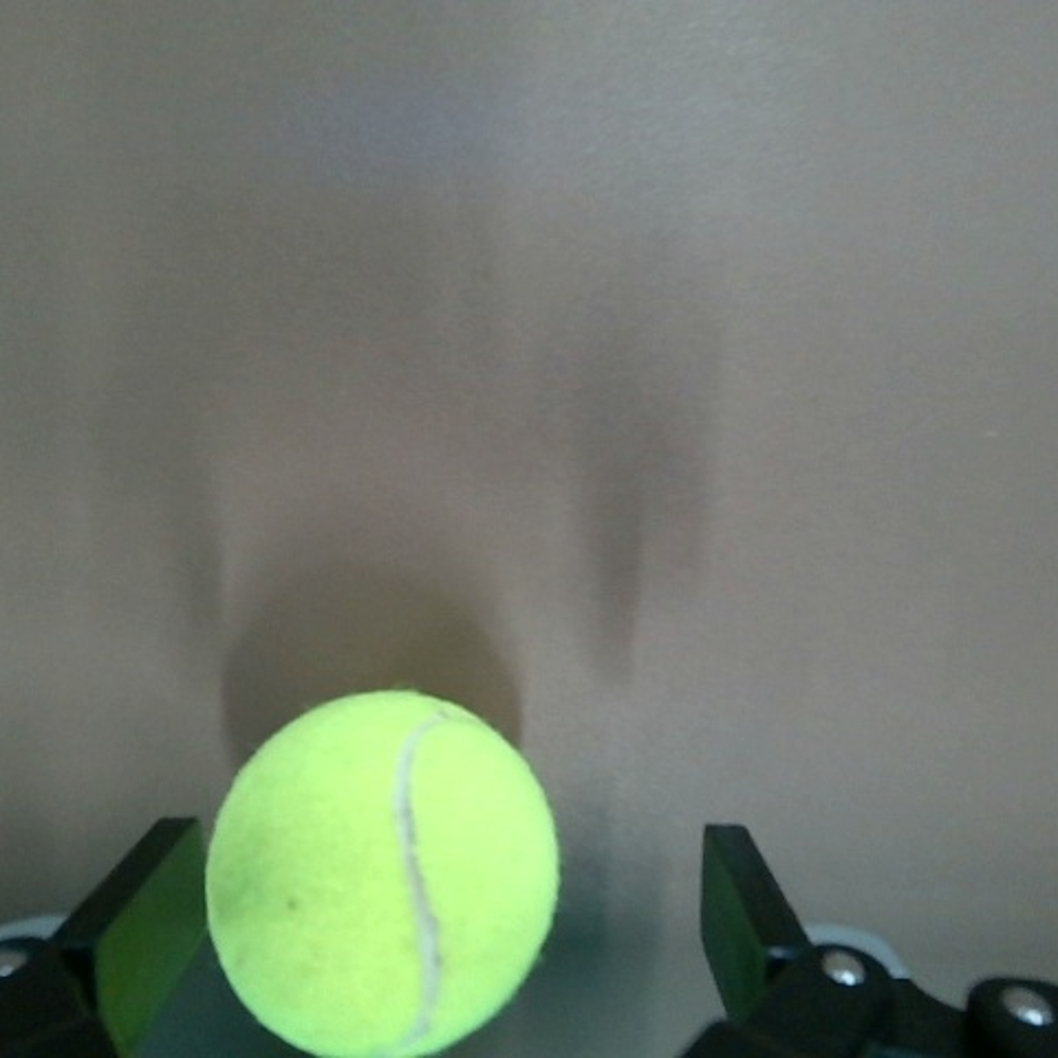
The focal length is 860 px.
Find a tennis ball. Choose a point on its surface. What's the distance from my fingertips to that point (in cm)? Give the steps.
Where the fingertips would meet: pixel (460, 842), depth ≈ 16.4 cm
Tennis ball: pixel (386, 860), depth ≈ 13.6 cm
Ahead = object depth − fingertip depth = 13.6 − 16.4 = -2.8 cm
Right of the fingertips ≈ -1.0 cm
Down from the fingertips ≈ -0.7 cm
Total distance = √(ahead² + right² + down²) = √((-2.8)² + (-1.0)² + (-0.7)²) = 3.1 cm
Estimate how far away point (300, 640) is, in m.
0.188
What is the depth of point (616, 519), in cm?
18.8
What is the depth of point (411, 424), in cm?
18.3
